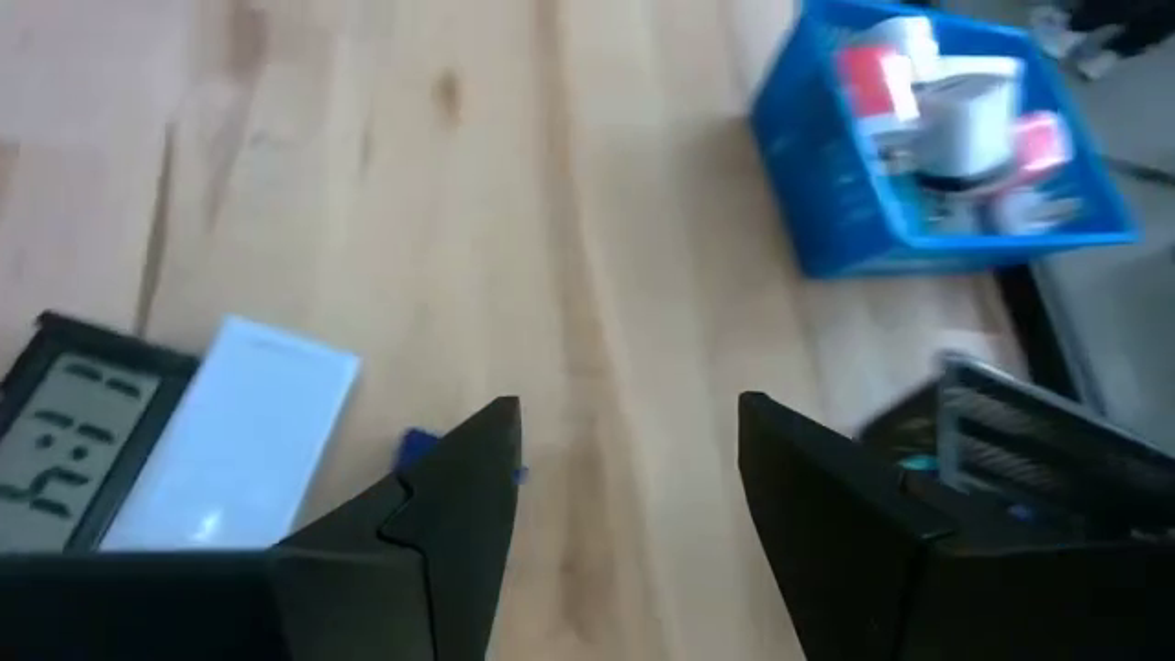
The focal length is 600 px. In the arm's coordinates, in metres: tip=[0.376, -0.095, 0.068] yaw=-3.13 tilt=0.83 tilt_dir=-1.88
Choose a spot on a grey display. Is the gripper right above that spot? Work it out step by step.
Grey display: pixel (68, 452)
Spot straight below the gripper: (530, 495)
Gap right in the image ≈ -0.112 m
Gap up in the image ≈ 0.001 m
Image right, in the arm's axes = (cos(yaw), sin(yaw)) = (cos(-3.13), sin(-3.13)) = (-1.000, -0.012)
Image up, in the arm's axes = (-sin(yaw), cos(yaw)) = (0.012, -1.000)
Move = gap right × image right + gap up × image up = -0.112 × (-1.000, -0.012) + 0.001 × (0.012, -1.000) = (0.112, 0.000) m
New position = tip + move = (0.376, -0.095) + (0.112, 0.000) = (0.488, -0.095) m
Distance to move = √(0.112² + 0.000²) = 0.112 m
Lined up (within 0.02 m)? 0.112 ≥ 0.02, so no
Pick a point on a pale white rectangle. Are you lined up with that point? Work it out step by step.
Pale white rectangle: pixel (243, 436)
Spot straight below the gripper: (530, 495)
Gap right in the image ≈ -0.077 m
Gap up in the image ≈ 0.007 m
Image right, in the arm's axes = (cos(yaw), sin(yaw)) = (cos(-3.13), sin(-3.13)) = (-1.000, -0.012)
Image up, in the arm's axes = (-sin(yaw), cos(yaw)) = (0.012, -1.000)
Move = gap right × image right + gap up × image up = -0.077 × (-1.000, -0.012) + 0.007 × (0.012, -1.000) = (0.077, -0.006) m
New position = tip + move = (0.376, -0.095) + (0.077, -0.006) = (0.453, -0.101) m
Distance to move = √(0.077² + (-0.006)²) = 0.077 m
Lined up (within 0.02 m)? 0.077 ≥ 0.02, so no
